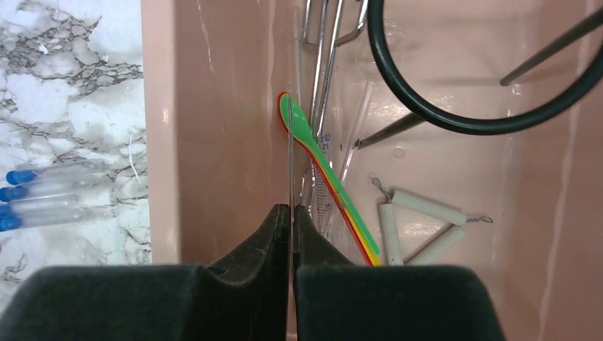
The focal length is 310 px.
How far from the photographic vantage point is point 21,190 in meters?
0.265

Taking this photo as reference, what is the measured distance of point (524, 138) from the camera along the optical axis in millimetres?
211

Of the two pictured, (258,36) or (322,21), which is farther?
(322,21)

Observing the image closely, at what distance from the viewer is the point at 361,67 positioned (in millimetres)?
222

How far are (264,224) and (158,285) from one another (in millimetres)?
82

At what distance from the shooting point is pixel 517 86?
8.41 inches

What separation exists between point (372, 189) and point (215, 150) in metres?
0.142

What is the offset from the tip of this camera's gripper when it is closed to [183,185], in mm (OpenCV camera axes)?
(-35, -15, -47)

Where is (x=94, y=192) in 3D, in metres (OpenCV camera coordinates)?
(-0.180, 0.017, 0.264)

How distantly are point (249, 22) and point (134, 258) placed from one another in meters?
0.227

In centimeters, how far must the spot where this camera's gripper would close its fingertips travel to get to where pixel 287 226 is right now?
3.7

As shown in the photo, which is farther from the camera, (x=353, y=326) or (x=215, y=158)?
(x=215, y=158)

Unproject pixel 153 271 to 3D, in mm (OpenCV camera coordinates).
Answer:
(-17, 11, 34)

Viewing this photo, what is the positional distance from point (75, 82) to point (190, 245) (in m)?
0.229

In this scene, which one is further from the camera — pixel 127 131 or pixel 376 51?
pixel 127 131

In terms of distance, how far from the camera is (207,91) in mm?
113

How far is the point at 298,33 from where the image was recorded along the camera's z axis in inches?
8.57

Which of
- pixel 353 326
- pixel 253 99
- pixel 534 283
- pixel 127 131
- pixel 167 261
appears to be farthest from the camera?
pixel 127 131

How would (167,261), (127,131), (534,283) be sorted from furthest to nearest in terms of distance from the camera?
1. (127,131)
2. (534,283)
3. (167,261)

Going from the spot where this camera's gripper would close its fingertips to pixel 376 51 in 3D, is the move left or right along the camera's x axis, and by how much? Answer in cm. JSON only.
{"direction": "right", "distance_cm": 3.0}

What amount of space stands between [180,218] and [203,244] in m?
0.018

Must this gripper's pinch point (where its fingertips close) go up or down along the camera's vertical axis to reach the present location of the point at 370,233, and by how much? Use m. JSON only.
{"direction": "down", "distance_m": 0.027}

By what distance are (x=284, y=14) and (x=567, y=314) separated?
251mm

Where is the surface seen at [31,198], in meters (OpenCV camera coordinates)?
(-0.241, 0.023, 0.270)

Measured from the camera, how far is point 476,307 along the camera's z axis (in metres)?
0.032

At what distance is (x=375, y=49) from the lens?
0.340 feet

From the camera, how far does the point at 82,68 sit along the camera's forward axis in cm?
25.0
